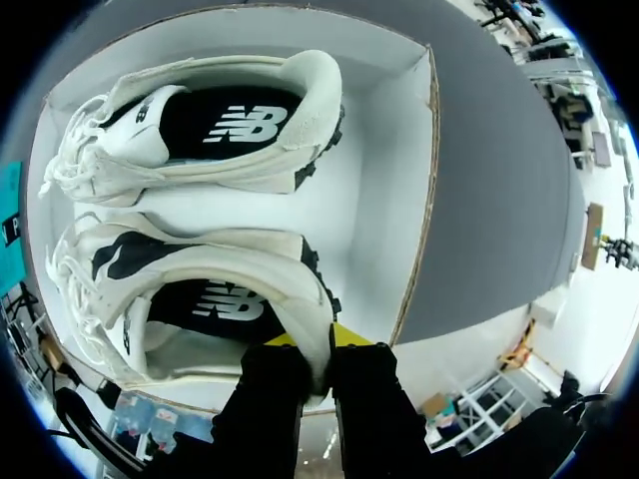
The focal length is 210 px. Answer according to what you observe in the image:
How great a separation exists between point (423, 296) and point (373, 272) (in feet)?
0.476

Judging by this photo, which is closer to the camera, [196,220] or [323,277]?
[196,220]

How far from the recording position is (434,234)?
0.764 ft

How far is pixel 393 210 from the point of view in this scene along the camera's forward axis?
13.7cm

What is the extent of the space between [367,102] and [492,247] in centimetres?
30.5

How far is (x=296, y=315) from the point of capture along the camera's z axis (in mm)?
93

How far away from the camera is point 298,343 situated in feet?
0.294

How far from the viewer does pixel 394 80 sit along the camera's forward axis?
117 mm

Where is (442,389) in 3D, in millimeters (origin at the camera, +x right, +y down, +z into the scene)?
(1592, 1876, 1905)

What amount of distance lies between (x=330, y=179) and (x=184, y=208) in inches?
5.52

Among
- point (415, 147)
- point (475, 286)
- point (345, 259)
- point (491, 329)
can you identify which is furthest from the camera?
point (491, 329)

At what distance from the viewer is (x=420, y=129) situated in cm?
10.2

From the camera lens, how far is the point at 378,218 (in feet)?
0.517

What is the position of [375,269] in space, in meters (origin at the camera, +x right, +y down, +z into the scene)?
(0.043, 0.019, 0.157)

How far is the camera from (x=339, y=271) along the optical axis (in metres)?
0.211

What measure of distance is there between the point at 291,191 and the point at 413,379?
2.251m

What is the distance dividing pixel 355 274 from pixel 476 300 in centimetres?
27.8

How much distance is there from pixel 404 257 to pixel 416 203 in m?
0.034

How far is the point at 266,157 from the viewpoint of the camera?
98 mm

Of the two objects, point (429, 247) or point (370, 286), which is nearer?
point (370, 286)

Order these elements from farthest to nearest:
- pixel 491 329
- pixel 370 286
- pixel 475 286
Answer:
pixel 491 329 → pixel 475 286 → pixel 370 286

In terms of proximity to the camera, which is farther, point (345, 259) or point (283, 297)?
point (345, 259)

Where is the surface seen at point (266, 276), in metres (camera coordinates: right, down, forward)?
(-0.025, 0.015, 0.095)
